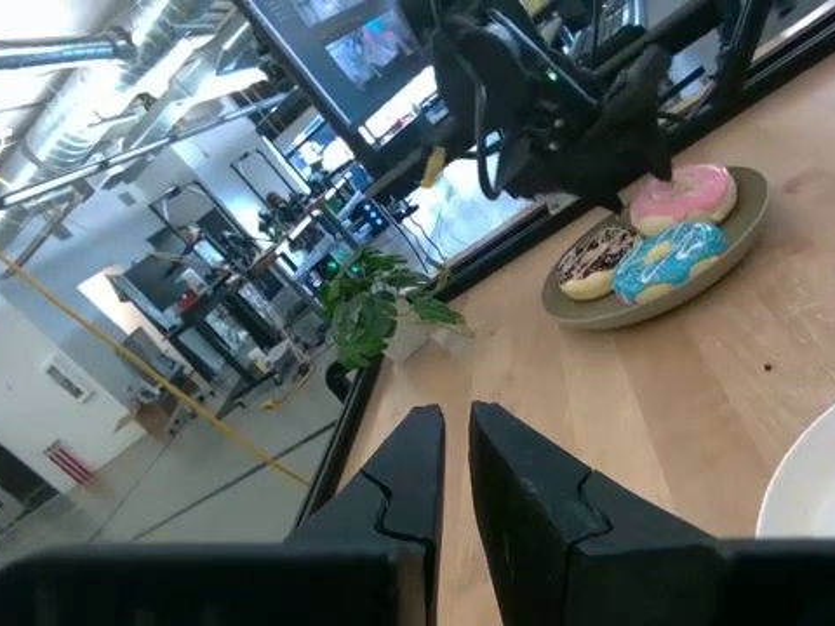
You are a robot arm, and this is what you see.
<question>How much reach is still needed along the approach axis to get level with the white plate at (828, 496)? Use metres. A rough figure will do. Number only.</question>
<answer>0.09</answer>
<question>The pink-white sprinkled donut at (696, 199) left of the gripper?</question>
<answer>no</answer>
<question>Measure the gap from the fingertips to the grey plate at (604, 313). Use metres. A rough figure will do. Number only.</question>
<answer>0.37</answer>
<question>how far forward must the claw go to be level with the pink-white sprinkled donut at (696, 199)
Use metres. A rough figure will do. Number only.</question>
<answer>0.33</answer>
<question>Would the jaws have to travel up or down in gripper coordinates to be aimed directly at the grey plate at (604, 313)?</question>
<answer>down</answer>
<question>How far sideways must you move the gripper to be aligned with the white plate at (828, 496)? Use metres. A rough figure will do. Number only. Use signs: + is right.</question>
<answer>+0.16</answer>
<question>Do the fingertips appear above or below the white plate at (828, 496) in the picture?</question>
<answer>above</answer>
